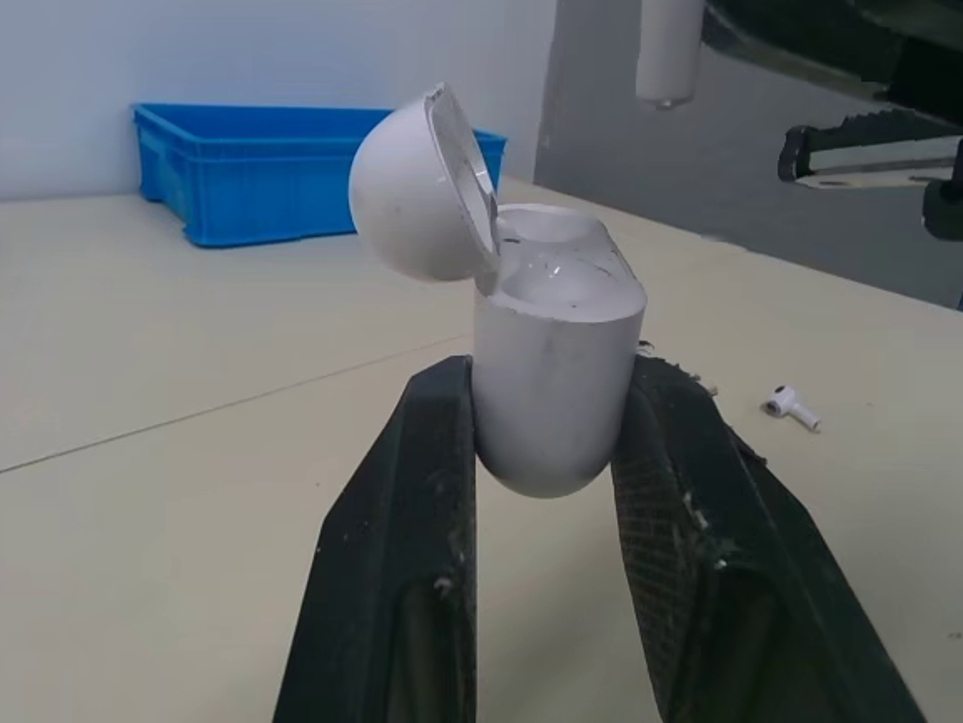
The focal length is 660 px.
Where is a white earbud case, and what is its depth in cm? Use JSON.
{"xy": [551, 359], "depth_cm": 7.4}
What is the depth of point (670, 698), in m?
0.067
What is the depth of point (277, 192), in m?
0.492
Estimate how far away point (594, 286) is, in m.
0.077
